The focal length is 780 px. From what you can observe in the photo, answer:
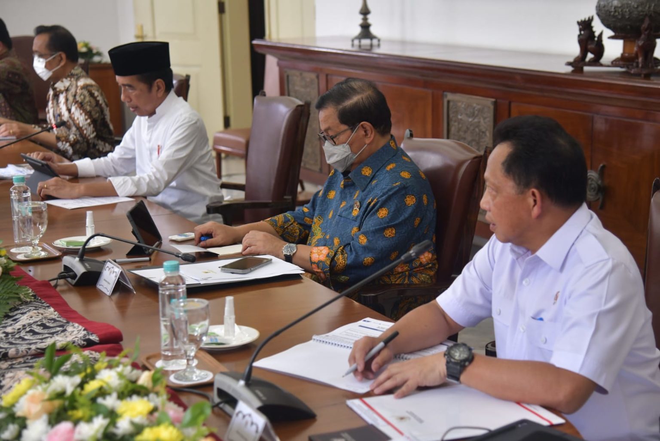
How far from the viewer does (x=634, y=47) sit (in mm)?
3010

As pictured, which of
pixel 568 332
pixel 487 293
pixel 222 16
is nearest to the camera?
pixel 568 332

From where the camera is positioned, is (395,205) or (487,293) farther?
(395,205)

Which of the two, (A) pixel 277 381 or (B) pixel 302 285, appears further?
(B) pixel 302 285

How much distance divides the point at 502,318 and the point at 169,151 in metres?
1.76

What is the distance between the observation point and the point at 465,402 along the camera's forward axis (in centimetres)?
124

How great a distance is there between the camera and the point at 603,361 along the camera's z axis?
123cm

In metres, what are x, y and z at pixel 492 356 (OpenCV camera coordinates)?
(0.34, 0.28, 1.63)

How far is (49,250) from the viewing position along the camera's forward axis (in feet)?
7.01

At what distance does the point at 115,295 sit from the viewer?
1.78m

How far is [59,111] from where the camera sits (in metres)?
3.74

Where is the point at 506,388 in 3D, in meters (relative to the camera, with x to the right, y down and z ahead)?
(0.28, 0.27, 1.23)

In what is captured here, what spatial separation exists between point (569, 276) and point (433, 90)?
276 cm

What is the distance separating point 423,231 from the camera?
6.87ft

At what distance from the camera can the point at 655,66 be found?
2.89m

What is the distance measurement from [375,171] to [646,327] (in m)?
0.98

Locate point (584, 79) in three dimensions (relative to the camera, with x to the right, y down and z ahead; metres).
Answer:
(0.96, -0.54, 2.95)

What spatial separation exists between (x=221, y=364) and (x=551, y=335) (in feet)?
1.92

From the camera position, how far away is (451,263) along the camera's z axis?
2145 mm

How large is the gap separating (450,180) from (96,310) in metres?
1.00

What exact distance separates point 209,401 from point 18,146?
115 inches

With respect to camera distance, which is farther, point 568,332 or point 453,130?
point 453,130

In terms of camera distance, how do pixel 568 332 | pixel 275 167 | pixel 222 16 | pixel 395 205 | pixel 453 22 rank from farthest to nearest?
pixel 222 16, pixel 453 22, pixel 275 167, pixel 395 205, pixel 568 332
